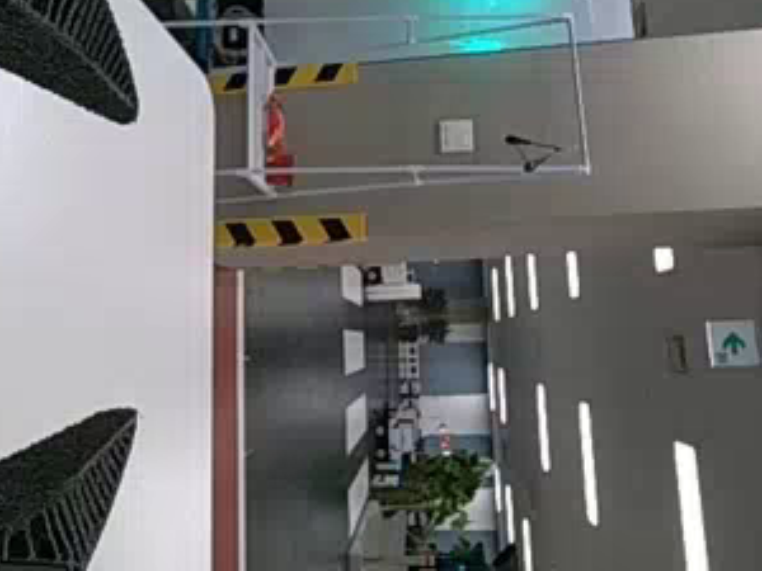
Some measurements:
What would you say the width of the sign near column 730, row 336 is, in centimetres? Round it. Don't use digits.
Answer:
twenty-three centimetres
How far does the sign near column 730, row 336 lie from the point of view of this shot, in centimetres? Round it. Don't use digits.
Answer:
two hundred seventy-three centimetres
